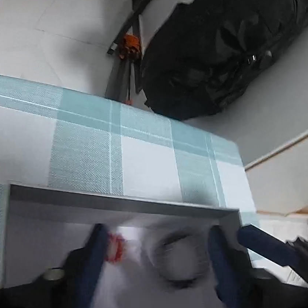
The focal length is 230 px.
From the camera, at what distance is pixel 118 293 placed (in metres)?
0.151

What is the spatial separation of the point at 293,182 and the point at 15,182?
681 millimetres

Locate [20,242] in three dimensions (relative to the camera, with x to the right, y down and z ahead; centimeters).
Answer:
(-9.6, 6.0, 13.3)

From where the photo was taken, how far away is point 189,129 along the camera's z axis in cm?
31.2

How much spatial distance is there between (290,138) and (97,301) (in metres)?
0.394

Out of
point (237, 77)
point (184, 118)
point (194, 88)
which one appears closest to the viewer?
point (237, 77)

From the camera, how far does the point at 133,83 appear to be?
945 mm

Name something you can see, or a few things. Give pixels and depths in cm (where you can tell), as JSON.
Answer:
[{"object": "red-topped ring", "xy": [115, 249]}, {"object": "black coil bracelet", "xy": [181, 260]}, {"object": "black backpack", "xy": [231, 46], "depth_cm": 35.4}]

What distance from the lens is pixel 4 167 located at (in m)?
0.152

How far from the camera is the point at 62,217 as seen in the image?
149 millimetres

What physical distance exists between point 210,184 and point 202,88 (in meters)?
0.225

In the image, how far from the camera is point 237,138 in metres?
0.470

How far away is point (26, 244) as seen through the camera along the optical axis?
0.134m

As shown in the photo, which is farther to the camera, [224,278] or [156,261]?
[156,261]

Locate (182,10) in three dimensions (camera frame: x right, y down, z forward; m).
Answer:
(0.068, -0.354, 0.473)

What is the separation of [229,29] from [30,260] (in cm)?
41.8

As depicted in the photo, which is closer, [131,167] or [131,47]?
[131,167]

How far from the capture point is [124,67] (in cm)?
95.8
